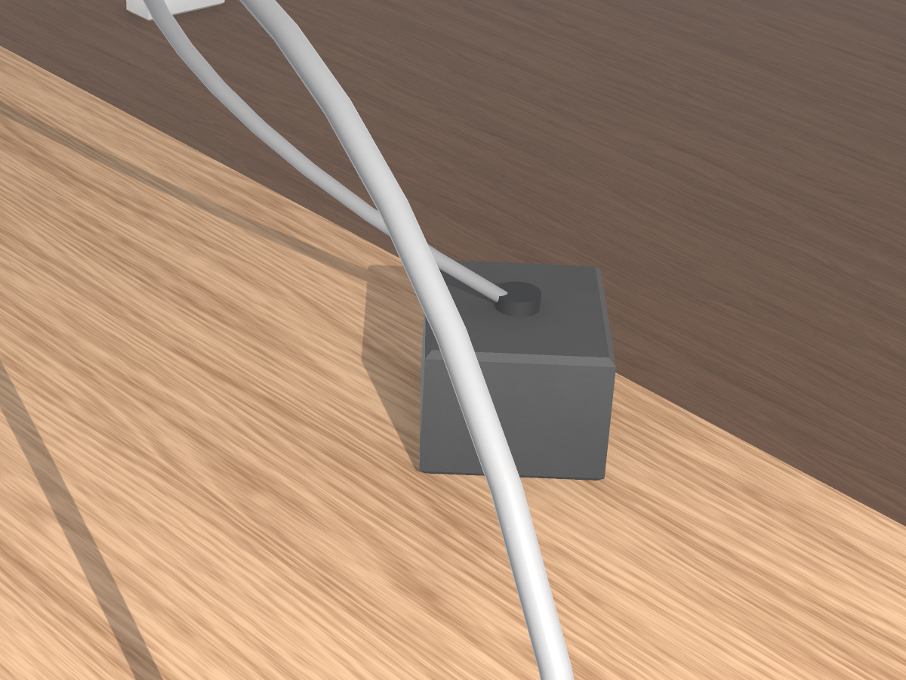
(1) Tell me the distance from the viewpoint to the spot at pixel (8, 15). Answer in cm.
Solution: The camera sees the spot at pixel (8, 15) at a depth of 313 centimetres.
(2) I need to know which is nearer the camera, the spot at pixel (488, 344) or the spot at pixel (568, 144).
Solution: Between the spot at pixel (488, 344) and the spot at pixel (568, 144), the one more in the foreground is the spot at pixel (488, 344).
(3) Check which of the spot at pixel (856, 318) and the spot at pixel (105, 524) is farther from the camera.
Solution: Checking the spot at pixel (856, 318) against the spot at pixel (105, 524), the farther from the camera turns out to be the spot at pixel (856, 318).
